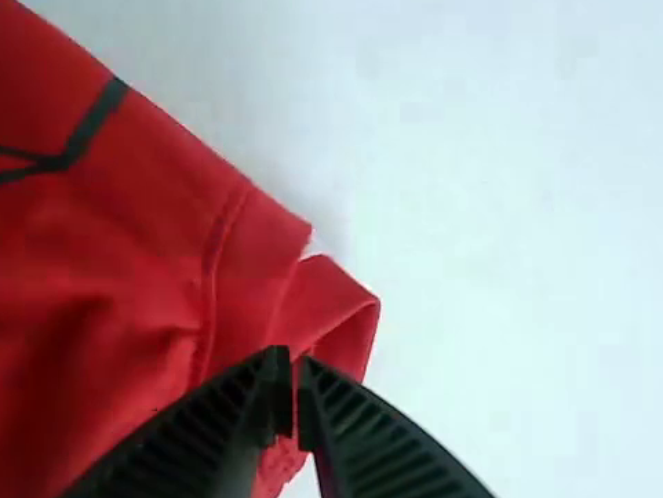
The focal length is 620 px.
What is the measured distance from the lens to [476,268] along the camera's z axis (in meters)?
0.20

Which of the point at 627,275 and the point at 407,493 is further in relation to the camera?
the point at 627,275

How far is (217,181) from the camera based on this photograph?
151mm

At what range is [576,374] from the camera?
0.22m

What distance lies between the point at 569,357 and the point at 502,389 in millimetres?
30

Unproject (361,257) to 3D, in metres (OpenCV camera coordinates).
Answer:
(0.009, 0.003, 0.188)

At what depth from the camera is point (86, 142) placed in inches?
5.59

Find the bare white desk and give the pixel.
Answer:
[532,155]

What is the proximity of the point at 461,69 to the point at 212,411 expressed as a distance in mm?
135

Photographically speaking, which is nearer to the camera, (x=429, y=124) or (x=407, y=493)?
(x=407, y=493)

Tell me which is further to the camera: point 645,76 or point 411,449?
point 645,76

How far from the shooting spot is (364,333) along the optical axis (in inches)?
6.73

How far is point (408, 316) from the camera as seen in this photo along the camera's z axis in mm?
195

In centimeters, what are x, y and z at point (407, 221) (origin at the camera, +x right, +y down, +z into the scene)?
(2.3, -0.8, 19.2)

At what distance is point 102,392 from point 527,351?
0.14 metres

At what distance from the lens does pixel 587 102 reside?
0.702 feet

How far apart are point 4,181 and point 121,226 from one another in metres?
0.03

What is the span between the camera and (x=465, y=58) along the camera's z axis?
7.68 inches
